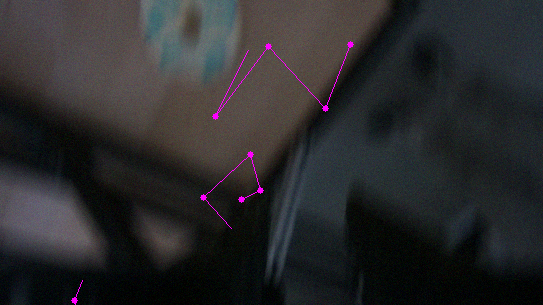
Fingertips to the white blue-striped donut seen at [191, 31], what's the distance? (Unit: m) 0.188
